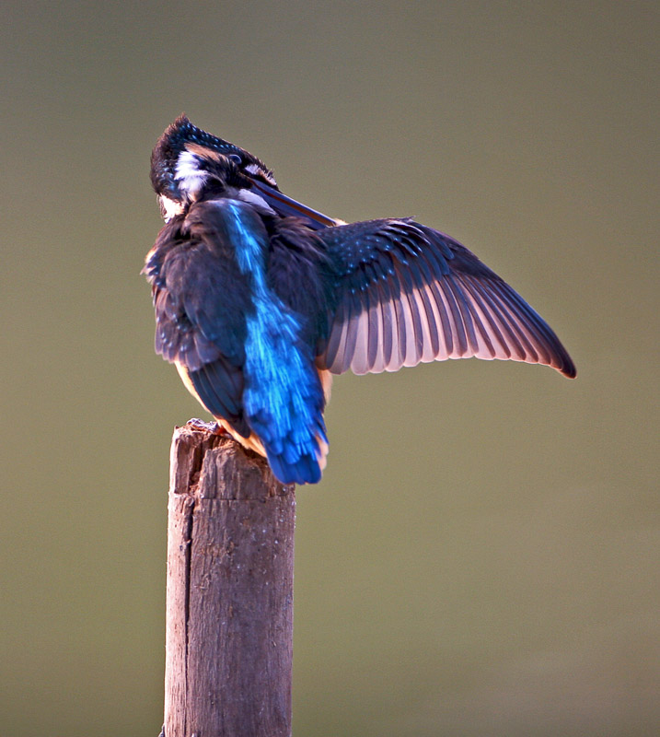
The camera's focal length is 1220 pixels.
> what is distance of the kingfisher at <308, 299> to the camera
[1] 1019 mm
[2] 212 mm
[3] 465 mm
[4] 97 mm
[3]
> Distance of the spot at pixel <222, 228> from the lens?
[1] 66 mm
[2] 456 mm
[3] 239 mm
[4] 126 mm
[2]
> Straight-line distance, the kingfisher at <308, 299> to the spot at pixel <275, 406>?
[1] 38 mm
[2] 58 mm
[2]
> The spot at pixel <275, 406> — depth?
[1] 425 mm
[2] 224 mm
[1]
